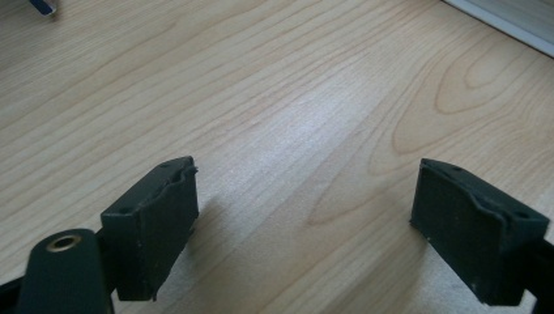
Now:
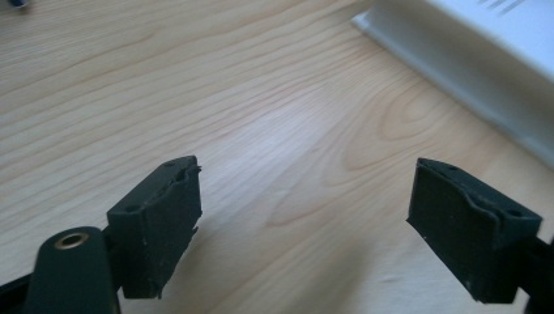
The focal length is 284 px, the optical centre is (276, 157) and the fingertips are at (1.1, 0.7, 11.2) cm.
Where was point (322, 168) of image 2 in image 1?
[367, 153]
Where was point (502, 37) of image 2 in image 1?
out of view
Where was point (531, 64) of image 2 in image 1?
out of view
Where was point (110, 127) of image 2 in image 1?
[139, 127]
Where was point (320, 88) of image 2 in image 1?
[360, 59]
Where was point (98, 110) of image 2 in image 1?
[127, 111]
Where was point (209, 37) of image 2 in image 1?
[233, 17]
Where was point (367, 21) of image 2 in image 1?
out of view
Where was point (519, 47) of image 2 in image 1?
out of view
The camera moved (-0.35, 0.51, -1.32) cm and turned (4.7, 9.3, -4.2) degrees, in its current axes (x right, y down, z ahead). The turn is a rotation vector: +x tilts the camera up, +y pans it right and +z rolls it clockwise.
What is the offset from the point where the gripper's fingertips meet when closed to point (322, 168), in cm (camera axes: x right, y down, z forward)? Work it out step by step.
In image 1: (367, 153)
Lens distortion: small
With the camera's turn undone = (367, 153) rotated by (-4.7, -9.3, 4.2) degrees = (318, 181)
Shift in y = 181 − 168 = 13 px
Pixels from centre = 181 − 157 = 24 px
Depth = (focal length × move down − pixels from centre × move ahead) ÷ shift = (284 × 0.51 − 24 × (-1.32)) ÷ 13 = (144.84 − (-31.68)) ÷ 13 = 176.52 ÷ 13 = 13.6 cm
Right of the camera = (x − centre x) × depth ÷ focal length = (322 − 276) × 13.6 ÷ 284 = 2.2 cm
Down from the camera = (y − centre y) × depth ÷ focal length = (168 − 157) × 13.6 ÷ 284 = 0.5 cm
From the fingertips = (right, down, depth) − fingertips = (2.2, 0.5, 13.6) − (1.1, 0.7, 11.2) = (1.1, -0.2, 2.4) cm
Between the fingers? no
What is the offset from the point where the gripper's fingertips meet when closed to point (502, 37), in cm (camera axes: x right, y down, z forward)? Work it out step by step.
In image 1: out of view, so can't triangulate
Estimated depth ≈ 14.2 cm
Right of the camera = (x − centre x) × depth ÷ focal length = (502 − 276) × 14.2 ÷ 284 = 11.3 cm
Down from the camera = (y − centre y) × depth ÷ focal length = (37 − 157) × 14.2 ÷ 284 = -6.0 cm
From the fingertips = (right, down, depth) − fingertips = (11.3, -6.0, 14.2) − (1.1, 0.7, 11.2) = (10.2, -6.7, 3.0) cm
Between the fingers? no
